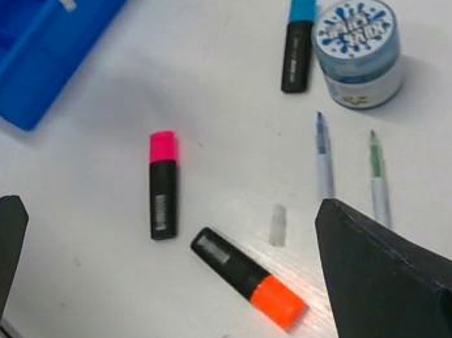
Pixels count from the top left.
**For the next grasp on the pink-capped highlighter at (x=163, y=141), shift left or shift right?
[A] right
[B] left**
[B]

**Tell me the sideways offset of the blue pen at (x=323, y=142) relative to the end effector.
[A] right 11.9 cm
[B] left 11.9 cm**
[A]

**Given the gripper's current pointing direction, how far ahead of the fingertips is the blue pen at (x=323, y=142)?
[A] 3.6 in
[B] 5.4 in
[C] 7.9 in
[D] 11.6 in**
[C]

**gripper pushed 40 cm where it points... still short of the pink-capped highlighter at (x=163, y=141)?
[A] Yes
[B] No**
[B]

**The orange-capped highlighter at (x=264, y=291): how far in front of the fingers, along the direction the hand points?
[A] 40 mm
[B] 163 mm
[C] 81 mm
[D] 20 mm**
[C]

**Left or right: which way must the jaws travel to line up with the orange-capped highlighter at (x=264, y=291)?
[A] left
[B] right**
[B]

